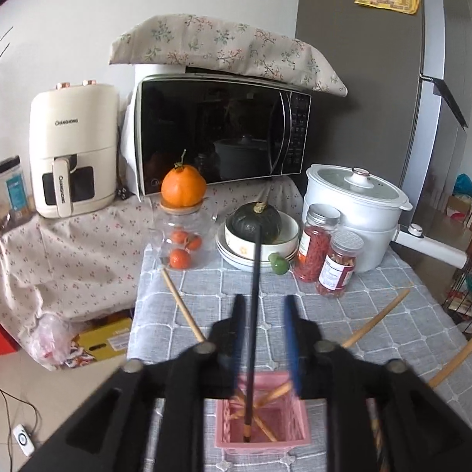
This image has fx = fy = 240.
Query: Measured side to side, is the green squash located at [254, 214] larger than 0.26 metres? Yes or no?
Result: No.
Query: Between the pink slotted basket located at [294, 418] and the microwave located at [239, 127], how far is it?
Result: I get 0.541 metres.
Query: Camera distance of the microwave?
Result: Maybe 0.497 metres.
